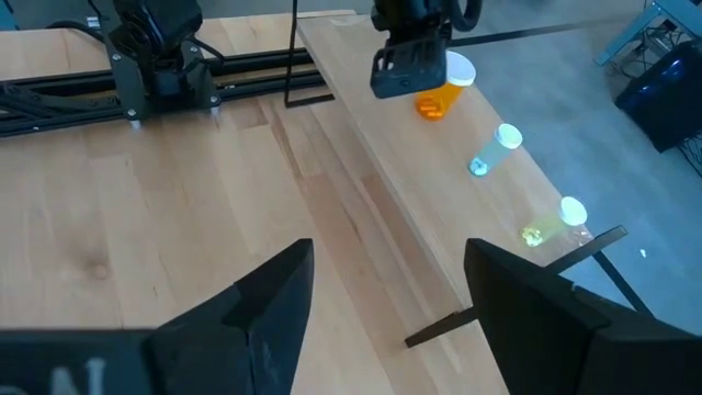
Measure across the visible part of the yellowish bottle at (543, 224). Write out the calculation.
Physical size ≈ 6.5 cm
Opposite edges: (521, 235), (582, 206)
Size in pixels = √((582 − 521)² + (235 − 206)²) = 68 px
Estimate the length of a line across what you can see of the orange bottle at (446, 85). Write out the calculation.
Physical size ≈ 7.7 cm
Opposite edges: (425, 118), (465, 58)
Size in pixels = √((465 − 425)² + (118 − 58)²) = 72 px
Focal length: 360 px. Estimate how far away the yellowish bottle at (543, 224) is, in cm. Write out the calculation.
Depth = focal length × physical size / size in pixels = 360 × 6.5 / 68 = 34.4 cm
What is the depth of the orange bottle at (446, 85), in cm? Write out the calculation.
Depth = focal length × physical size / size in pixels = 360 × 7.7 / 72 = 38.5 cm
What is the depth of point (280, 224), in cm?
46.6
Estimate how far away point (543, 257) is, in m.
0.36
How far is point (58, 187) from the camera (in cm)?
41.6
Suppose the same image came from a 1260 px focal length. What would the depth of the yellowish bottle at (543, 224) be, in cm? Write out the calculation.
Depth = focal length × physical size / size in pixels = 1260 × 6.5 / 68 = 120.4 cm
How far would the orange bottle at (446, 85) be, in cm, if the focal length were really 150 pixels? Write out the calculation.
Depth = focal length × physical size / size in pixels = 150 × 7.7 / 72 = 16.0 cm
